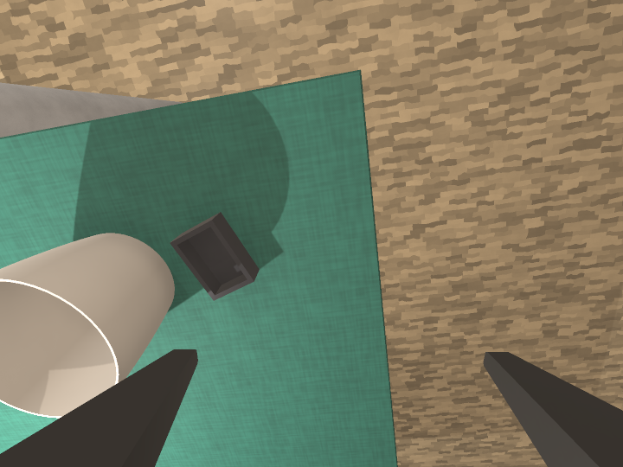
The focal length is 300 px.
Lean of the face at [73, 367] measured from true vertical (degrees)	4°
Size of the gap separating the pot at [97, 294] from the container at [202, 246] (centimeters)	4 cm
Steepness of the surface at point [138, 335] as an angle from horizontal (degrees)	87°
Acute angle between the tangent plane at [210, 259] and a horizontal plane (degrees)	0°
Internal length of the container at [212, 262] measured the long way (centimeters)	8 cm
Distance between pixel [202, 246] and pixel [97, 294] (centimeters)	12 cm
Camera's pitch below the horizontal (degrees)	69°
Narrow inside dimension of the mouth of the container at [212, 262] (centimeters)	5 cm
